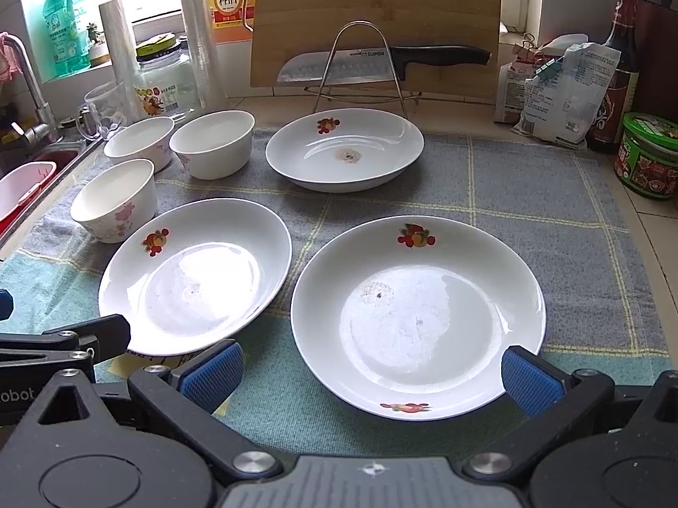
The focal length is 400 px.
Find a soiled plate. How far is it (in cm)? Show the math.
Location: (406, 312)
Edges: (291, 318), (545, 318)
Apparent span = 545 - 291 = 254 px
Physical span ≈ 17.7 cm
Distance = focal length × physical span / apparent span = 400 × 17.7 / 254 = 27.9 cm
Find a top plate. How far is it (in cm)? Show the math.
Location: (349, 150)
Edges: (266, 155), (423, 145)
Apparent span = √((423 - 266)² + (155 - 145)²) = 157 px
Physical span ≈ 18.1 cm
Distance = focal length × physical span / apparent span = 400 × 18.1 / 157 = 46.1 cm
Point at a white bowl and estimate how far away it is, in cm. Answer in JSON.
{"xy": [116, 210], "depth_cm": 34.5}
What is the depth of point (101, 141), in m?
0.59
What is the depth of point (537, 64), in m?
0.50
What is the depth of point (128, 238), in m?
0.34
